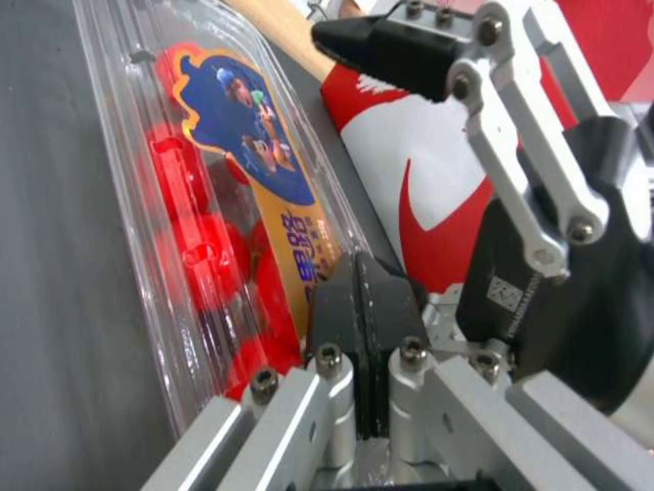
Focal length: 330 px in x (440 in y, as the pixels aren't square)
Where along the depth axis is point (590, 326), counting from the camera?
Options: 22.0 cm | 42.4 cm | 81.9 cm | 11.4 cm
11.4 cm
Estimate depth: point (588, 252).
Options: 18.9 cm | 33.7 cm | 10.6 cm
10.6 cm
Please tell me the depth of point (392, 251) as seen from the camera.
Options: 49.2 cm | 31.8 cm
31.8 cm
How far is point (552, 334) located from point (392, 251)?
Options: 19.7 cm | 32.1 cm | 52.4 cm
19.7 cm
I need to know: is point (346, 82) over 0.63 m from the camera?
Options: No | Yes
No
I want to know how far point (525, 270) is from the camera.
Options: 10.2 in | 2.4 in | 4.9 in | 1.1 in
4.9 in
